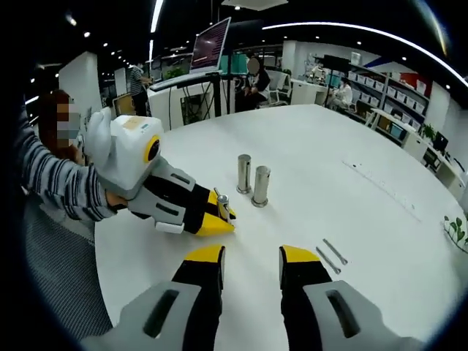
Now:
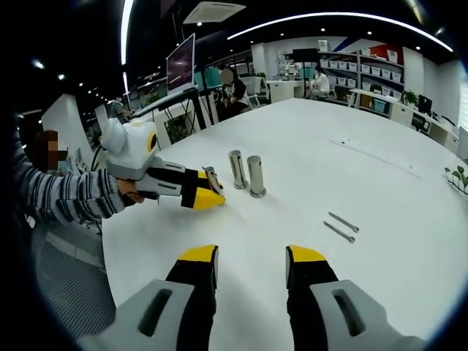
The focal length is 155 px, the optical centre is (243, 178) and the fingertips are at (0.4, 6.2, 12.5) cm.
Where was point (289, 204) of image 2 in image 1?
[287, 220]
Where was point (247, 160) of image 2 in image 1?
[256, 169]
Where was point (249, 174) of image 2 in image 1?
[255, 182]
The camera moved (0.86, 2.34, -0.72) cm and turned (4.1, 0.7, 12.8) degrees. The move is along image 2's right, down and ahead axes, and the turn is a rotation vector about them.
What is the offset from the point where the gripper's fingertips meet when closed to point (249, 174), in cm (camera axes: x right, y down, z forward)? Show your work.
Same point in image 1: (255, 182)
Lens distortion: small
With the camera's turn undone = (255, 182) rotated by (-4.1, -0.7, -12.8) degrees = (255, 190)
Parallax in y = 190 − 174 = 16 px
Pixels from centre = 190 − 178 = 12 px
Depth = (focal length × move down − pixels from centre × move ahead) ÷ parallax = (155 × 2.34 − 12 × (-0.72)) ÷ 16 = (362.7 − (-8.64)) ÷ 16 = 371.34 ÷ 16 = 23.2 cm
Right of the camera = (x − centre x) × depth ÷ focal length = (249 − 243) × 23.2 ÷ 155 = 0.9 cm
Down from the camera = (y − centre y) × depth ÷ focal length = (174 − 178) × 23.2 ÷ 155 = -0.6 cm
Offset = (right, down, depth) − fingertips = (0.9, -0.6, 23.2) − (0.4, 6.2, 12.5) = (0.5, -6.8, 10.7) cm
Between the fingers? no
